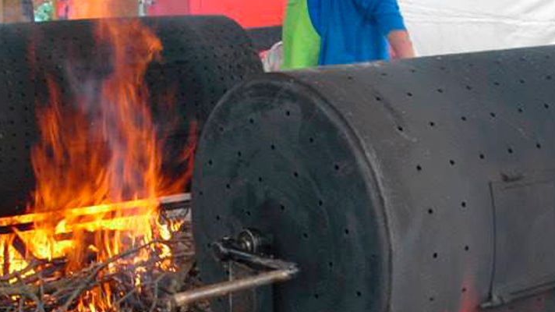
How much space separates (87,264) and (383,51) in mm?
1549

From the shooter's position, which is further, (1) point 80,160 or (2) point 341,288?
(1) point 80,160

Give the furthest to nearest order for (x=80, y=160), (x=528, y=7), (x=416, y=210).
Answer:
(x=528, y=7), (x=80, y=160), (x=416, y=210)

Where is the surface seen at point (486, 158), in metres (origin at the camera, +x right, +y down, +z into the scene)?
(0.50, 0.01, 2.54)

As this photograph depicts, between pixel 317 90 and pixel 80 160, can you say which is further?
pixel 80 160

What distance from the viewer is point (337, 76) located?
261 centimetres

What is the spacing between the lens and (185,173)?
4.49m

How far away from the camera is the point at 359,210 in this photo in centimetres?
238

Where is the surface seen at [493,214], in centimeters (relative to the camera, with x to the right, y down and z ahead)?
(51, 14, 251)

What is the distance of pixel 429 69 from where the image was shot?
276 cm

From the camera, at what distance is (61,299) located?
3772mm

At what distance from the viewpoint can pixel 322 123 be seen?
247 centimetres

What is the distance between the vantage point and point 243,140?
273 cm

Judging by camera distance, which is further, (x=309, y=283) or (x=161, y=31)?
(x=161, y=31)

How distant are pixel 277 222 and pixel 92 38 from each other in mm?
1977

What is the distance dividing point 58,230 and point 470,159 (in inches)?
95.0

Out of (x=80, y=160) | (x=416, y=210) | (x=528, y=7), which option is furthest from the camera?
(x=528, y=7)

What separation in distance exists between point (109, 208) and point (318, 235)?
2033 millimetres

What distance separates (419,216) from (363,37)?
2253 mm

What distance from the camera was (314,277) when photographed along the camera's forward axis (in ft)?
8.40

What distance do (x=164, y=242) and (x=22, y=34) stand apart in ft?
3.39

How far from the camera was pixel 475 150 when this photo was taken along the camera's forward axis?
2.54 m

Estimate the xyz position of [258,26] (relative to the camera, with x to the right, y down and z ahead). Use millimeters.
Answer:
(-203, -1383, 11284)
